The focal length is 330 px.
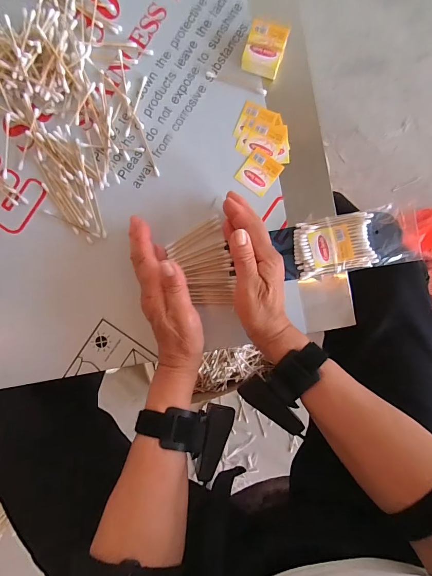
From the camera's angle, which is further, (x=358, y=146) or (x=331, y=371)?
(x=358, y=146)

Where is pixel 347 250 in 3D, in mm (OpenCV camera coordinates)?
(145, -41, 368)

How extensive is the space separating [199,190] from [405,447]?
12.38 inches

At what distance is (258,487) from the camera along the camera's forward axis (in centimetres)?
41.9

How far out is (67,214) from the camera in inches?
15.10

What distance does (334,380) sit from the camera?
0.973 feet

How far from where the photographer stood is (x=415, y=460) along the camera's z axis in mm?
251

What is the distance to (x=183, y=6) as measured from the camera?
382mm

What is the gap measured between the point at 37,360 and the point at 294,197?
36.1 centimetres

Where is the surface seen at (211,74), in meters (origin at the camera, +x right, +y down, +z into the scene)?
(-0.006, -0.245, 0.382)

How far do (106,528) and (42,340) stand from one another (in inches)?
8.70

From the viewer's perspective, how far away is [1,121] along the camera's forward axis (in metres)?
0.380

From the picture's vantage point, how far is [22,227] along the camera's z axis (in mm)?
388

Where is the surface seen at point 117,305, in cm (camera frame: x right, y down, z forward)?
(-11.5, 2.1, 38.8)

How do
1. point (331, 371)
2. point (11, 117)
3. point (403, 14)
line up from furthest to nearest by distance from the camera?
1. point (403, 14)
2. point (11, 117)
3. point (331, 371)

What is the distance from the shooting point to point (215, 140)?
38.5 centimetres

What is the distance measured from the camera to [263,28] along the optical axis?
357mm

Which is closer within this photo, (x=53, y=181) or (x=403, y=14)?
(x=53, y=181)

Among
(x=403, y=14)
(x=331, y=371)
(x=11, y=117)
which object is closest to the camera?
(x=331, y=371)

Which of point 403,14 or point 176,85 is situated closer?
point 176,85

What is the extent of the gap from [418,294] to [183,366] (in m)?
0.270

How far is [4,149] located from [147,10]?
0.231 meters

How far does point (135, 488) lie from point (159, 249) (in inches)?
9.13
